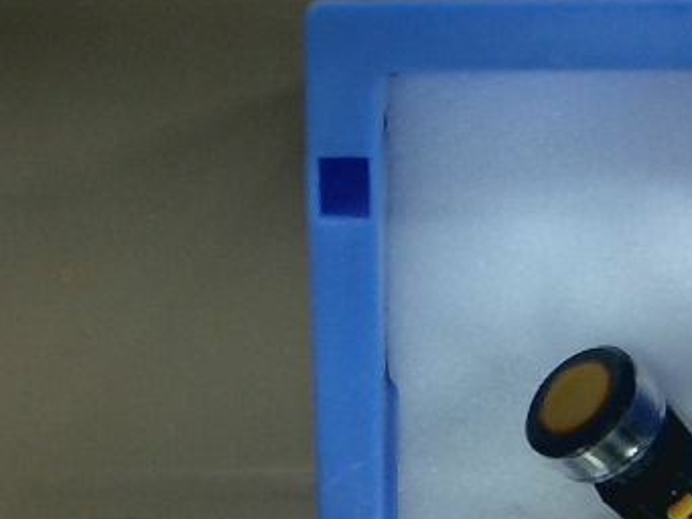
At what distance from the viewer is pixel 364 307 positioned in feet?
0.52

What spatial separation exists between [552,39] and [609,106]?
129mm

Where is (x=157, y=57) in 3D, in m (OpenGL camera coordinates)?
(-0.057, 0.061, -0.283)

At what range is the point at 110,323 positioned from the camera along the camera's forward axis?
304mm

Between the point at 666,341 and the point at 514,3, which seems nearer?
the point at 514,3

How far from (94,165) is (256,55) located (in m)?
0.06

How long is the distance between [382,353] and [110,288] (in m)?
0.16

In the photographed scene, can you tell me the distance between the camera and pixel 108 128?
0.29 meters

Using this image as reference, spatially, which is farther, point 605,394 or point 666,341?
point 666,341

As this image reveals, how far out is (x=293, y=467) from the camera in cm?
31.1

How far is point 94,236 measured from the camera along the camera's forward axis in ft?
0.97

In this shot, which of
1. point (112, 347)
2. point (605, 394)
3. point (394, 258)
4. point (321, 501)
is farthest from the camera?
point (112, 347)

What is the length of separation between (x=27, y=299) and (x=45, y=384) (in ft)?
0.10

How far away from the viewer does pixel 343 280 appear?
0.16 meters

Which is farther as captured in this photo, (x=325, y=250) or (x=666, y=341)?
(x=666, y=341)

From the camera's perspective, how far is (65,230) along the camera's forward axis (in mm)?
297

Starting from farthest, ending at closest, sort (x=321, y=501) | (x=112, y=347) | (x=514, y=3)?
1. (x=112, y=347)
2. (x=321, y=501)
3. (x=514, y=3)

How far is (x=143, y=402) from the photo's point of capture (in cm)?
30.9

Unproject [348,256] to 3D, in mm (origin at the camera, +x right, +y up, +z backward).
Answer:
(0, 1, -156)

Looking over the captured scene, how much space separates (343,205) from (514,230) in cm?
12.9

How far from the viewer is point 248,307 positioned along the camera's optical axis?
29.9cm

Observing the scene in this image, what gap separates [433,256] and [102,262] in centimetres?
10.6

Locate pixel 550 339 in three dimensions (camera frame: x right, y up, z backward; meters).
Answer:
(0.061, -0.024, -0.279)
